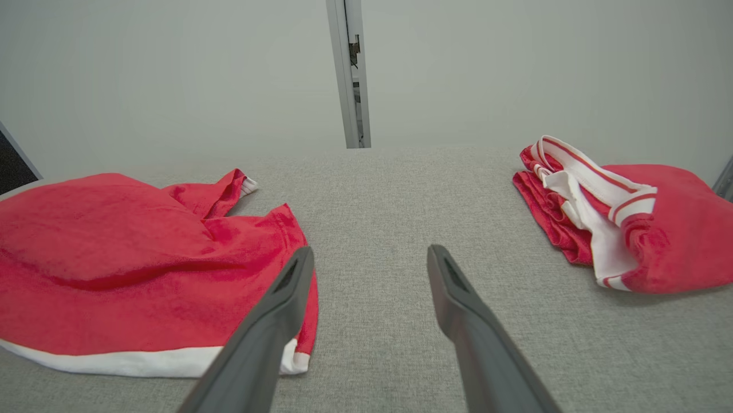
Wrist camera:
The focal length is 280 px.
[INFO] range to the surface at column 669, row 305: 0.172 meters
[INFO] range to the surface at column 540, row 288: 0.196 meters
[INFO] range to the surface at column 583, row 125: 0.641 meters
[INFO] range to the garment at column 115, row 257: 0.206 meters
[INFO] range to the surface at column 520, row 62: 0.582 meters
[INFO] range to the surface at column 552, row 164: 0.289 meters
